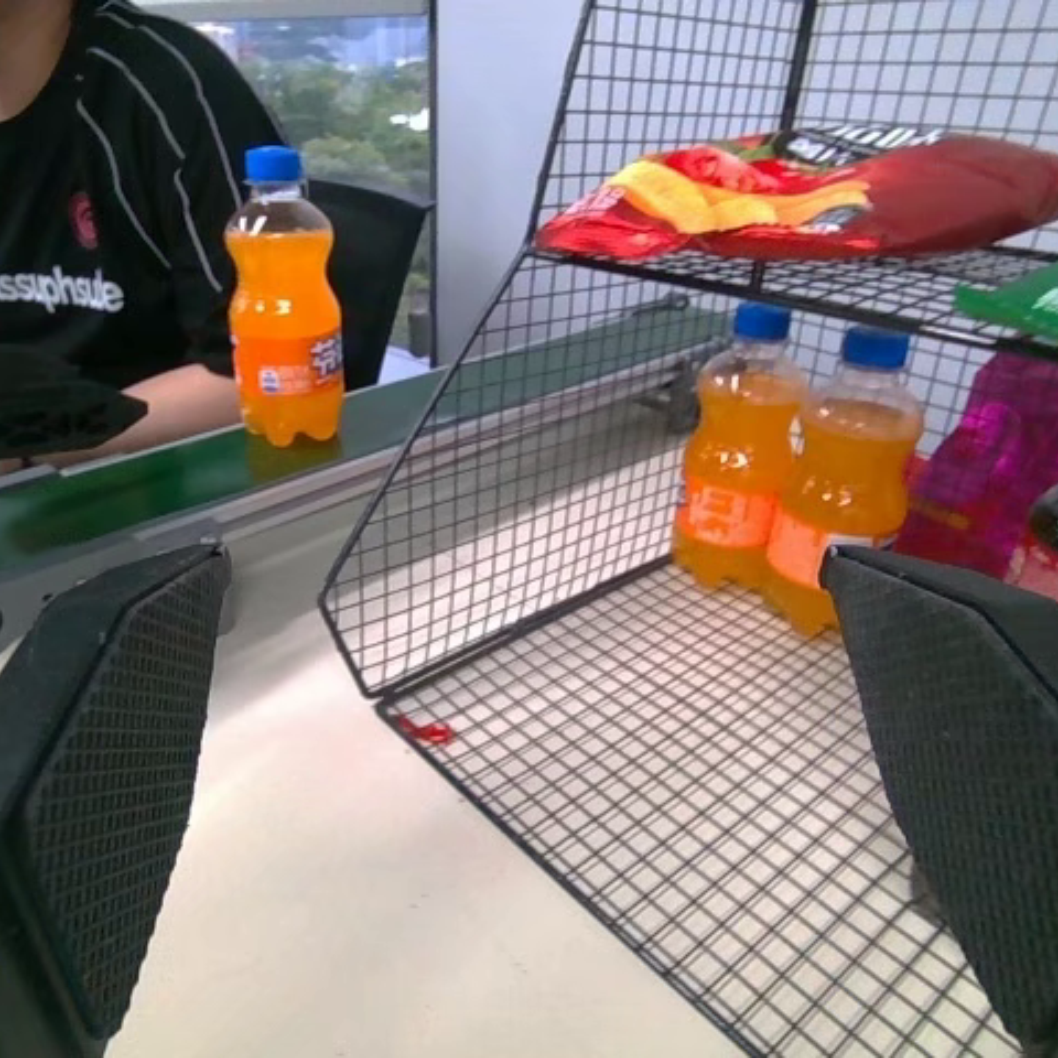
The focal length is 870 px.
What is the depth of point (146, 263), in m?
0.805
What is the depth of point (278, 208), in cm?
46.4
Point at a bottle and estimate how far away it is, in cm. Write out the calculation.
Location: (287, 340)
Edge pixels: (276, 149), (291, 442)
Size in the image = sqrt((291 - 276)^2 + (442 - 149)^2) = 293 px
True size: about 15.8 cm
Distance from the camera = focal length * true size / size in the image = 870 * 15.8 / 293 = 46.9 cm
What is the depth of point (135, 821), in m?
0.073
